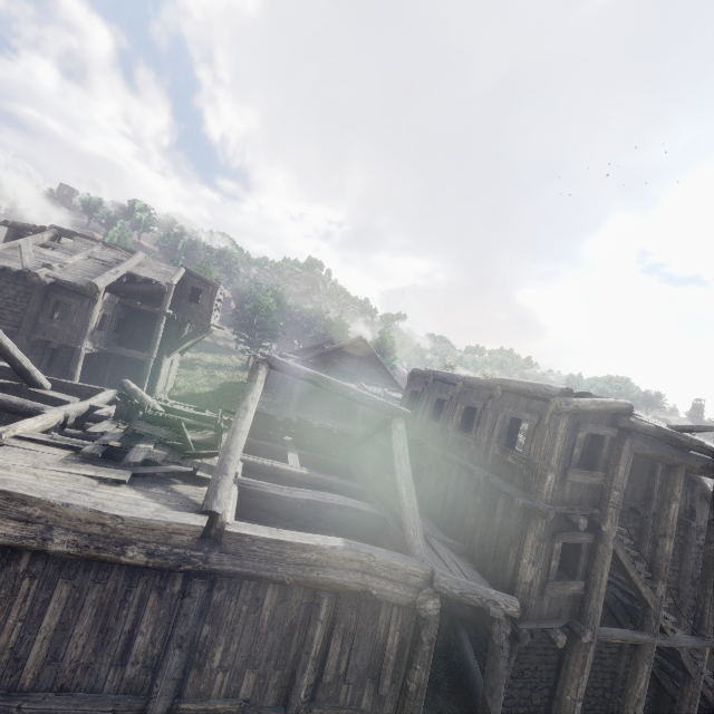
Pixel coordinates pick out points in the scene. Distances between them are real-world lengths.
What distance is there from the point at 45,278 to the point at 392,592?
64.7 ft

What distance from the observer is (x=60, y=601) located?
584 cm

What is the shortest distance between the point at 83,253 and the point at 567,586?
83.9 feet

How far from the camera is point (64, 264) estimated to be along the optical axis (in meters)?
17.7

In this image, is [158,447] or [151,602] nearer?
[151,602]

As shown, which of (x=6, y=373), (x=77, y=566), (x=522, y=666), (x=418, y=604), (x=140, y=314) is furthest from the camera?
(x=140, y=314)

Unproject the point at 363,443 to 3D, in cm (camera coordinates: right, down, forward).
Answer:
(24, 334, 1380)

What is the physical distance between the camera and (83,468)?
7.21 metres

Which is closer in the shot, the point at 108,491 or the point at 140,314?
the point at 108,491

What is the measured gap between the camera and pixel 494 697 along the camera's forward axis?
7793 mm

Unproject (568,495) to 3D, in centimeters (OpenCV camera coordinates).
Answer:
(543, 357, 917)

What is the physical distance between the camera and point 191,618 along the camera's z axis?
621 cm

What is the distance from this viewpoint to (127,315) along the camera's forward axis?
72.6ft

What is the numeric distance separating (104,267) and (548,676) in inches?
1031

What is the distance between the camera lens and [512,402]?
1069 cm

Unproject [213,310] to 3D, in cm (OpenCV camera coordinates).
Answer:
(-953, -308, 2373)

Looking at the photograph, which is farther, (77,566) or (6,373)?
(6,373)

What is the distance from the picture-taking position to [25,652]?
5676mm

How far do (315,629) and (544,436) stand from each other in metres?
6.91

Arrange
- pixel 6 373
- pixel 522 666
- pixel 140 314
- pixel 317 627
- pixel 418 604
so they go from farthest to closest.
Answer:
1. pixel 140 314
2. pixel 6 373
3. pixel 522 666
4. pixel 418 604
5. pixel 317 627

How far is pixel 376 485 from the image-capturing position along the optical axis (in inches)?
444

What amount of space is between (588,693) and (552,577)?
737cm

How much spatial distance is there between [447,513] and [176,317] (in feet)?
64.9
